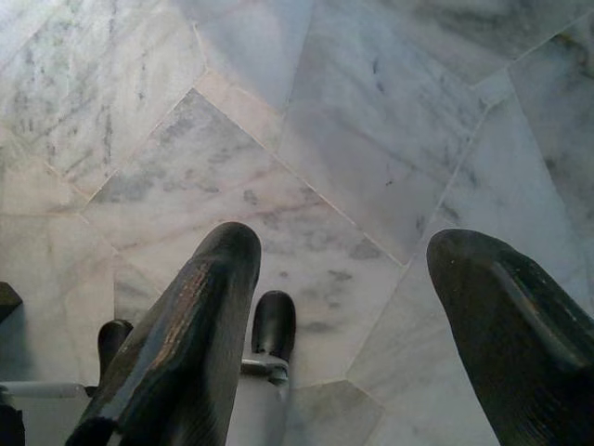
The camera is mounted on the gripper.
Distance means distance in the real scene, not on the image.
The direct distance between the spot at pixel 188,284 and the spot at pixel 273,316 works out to 0.566 metres.
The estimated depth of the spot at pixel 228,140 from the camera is 0.677 metres.
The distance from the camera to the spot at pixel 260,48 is 0.688 metres.
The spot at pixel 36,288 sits 0.675 metres from the camera.
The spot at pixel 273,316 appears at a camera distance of 0.613 metres.
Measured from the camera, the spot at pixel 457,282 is 0.087 metres away.
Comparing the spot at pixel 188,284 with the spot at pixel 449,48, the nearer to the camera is the spot at pixel 188,284.
